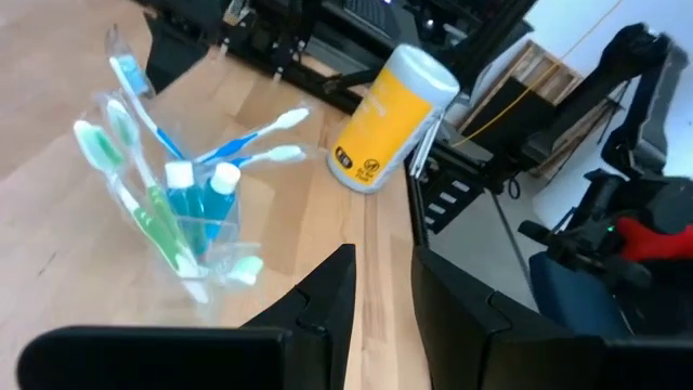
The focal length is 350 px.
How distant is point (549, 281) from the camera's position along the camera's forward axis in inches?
55.23

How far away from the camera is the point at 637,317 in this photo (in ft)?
4.760

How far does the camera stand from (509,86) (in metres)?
3.281

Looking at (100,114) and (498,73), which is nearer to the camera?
(100,114)

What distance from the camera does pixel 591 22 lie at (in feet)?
8.870

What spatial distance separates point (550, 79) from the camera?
311.2 centimetres

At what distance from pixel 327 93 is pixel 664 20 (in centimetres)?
316.5

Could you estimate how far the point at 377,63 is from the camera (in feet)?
3.548

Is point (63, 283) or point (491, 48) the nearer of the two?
point (63, 283)

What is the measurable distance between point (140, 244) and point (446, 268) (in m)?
0.338

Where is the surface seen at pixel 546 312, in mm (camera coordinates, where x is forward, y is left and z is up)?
(1355, -766, -444)

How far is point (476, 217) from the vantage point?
2.684 meters

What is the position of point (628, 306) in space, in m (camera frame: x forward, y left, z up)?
(1.497, -1.204, -0.464)

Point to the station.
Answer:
(184,217)

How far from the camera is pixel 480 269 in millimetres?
2194

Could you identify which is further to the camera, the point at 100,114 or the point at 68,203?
the point at 100,114

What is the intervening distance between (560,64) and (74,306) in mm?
3653

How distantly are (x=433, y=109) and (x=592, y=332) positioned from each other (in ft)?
4.206
